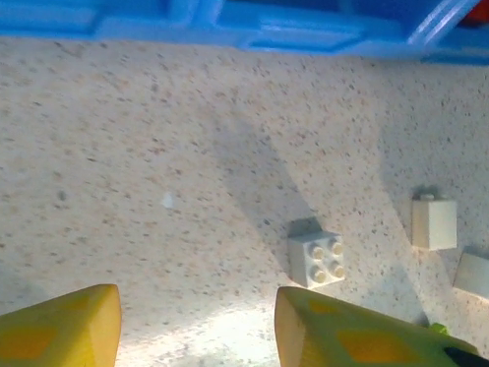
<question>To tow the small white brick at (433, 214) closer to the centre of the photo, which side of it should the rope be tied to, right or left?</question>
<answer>left</answer>
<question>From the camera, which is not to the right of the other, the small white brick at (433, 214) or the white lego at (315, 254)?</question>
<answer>the white lego</answer>
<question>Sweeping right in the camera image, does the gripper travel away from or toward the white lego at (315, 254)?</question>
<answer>toward</answer>
